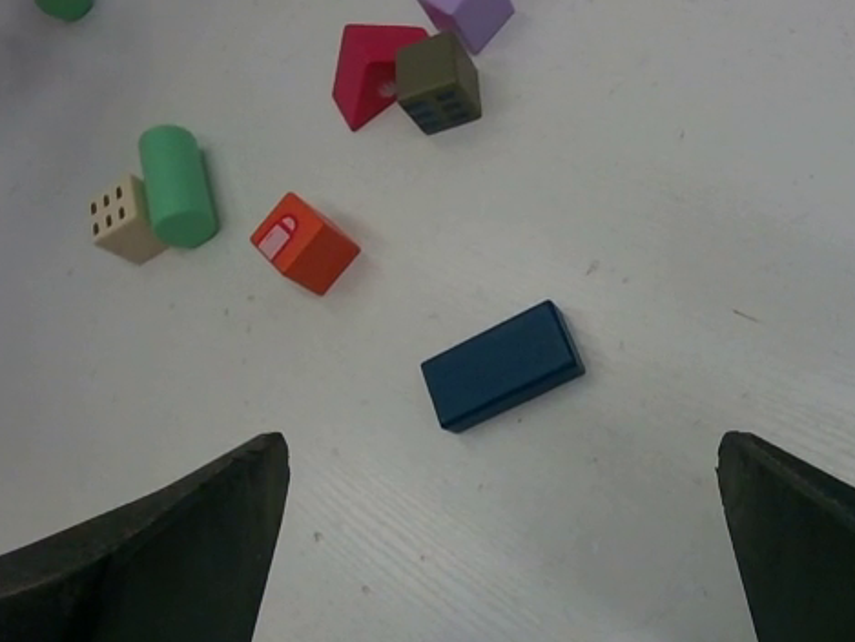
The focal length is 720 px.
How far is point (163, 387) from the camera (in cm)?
35.0
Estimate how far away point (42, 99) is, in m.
0.46
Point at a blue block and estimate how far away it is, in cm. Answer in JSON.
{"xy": [525, 354], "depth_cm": 27.1}
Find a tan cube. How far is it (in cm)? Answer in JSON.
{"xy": [121, 227], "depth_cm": 35.2}
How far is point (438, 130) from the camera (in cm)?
33.2
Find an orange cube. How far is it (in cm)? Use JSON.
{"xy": [310, 252], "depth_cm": 31.0}
